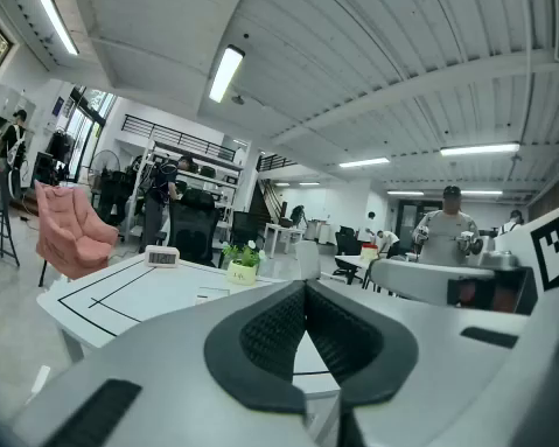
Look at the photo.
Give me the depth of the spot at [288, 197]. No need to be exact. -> 530 cm from the camera.
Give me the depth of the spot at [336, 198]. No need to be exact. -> 469 cm from the camera.
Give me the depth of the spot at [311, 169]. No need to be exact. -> 476 cm from the camera.
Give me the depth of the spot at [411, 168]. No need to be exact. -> 355 cm from the camera.
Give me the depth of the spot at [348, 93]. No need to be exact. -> 192 cm from the camera.
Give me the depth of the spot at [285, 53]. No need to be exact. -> 149 cm from the camera.
